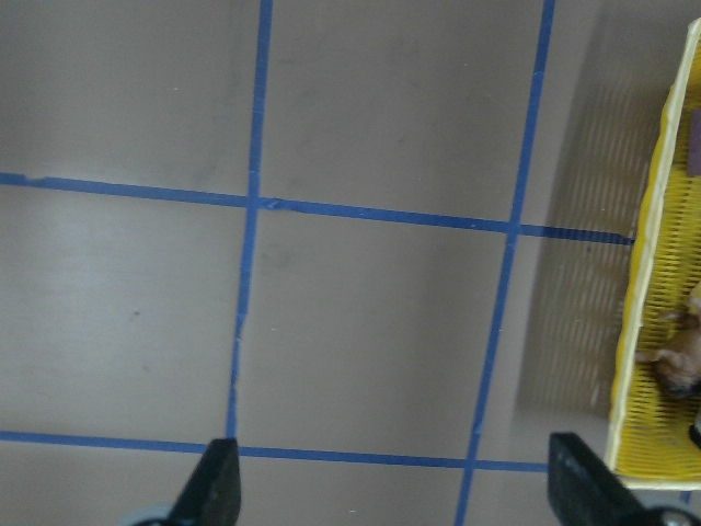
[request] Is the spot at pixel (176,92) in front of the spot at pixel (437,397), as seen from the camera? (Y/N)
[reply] Y.
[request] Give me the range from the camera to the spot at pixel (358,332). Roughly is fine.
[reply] 48 centimeters.
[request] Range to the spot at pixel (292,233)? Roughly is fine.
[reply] 46 centimeters.
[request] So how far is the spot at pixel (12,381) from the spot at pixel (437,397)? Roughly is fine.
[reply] 40 centimeters.
